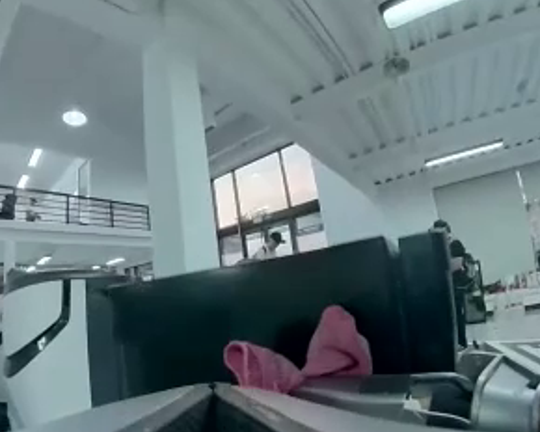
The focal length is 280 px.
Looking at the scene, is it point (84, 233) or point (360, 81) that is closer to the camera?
point (360, 81)

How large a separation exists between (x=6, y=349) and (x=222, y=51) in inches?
89.06

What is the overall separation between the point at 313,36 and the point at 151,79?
131.0 centimetres

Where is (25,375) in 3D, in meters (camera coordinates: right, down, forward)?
(-1.022, 0.677, 0.794)

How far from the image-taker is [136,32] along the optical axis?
1368mm

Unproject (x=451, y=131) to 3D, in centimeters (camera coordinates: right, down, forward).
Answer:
(255.2, -120.0, 374.0)

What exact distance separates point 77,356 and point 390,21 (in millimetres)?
2492

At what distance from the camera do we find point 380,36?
2.099 m

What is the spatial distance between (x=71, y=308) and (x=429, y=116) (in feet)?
13.649

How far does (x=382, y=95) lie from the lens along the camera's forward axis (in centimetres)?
293.7

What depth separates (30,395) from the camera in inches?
30.42

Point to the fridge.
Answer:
[257,319]

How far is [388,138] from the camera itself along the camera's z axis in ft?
13.011

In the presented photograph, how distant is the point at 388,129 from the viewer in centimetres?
369.6

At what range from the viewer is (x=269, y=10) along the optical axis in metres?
1.746

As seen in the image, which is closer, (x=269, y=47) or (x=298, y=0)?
(x=298, y=0)

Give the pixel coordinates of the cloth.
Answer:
[343, 345]

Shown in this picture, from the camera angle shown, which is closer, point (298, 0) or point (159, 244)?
point (159, 244)

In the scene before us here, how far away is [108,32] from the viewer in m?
1.295
